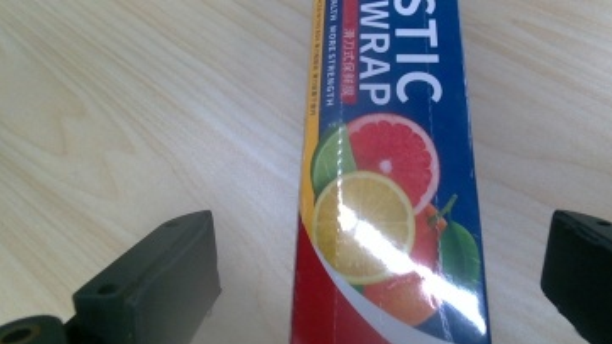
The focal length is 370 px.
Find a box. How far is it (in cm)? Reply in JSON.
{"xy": [392, 331], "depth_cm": 9.3}
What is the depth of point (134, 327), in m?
0.060
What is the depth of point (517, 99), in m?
0.167
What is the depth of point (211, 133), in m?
0.178
